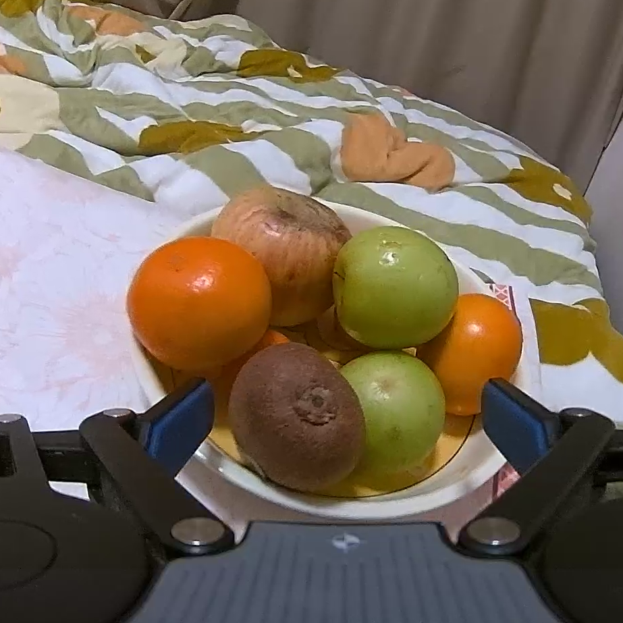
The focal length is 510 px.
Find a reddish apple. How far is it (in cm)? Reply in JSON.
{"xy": [287, 246], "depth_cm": 21.9}
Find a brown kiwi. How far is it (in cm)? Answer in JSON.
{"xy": [295, 424], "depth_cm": 15.2}
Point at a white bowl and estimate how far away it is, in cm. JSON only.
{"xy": [405, 501], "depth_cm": 17.2}
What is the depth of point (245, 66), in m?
1.048
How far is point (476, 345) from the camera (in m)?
0.218
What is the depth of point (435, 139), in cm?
103.0
